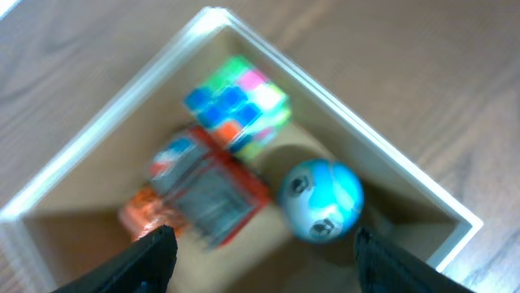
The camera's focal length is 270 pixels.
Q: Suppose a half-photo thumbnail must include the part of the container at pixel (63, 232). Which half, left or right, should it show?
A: left
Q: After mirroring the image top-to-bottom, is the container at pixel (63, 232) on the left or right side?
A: left
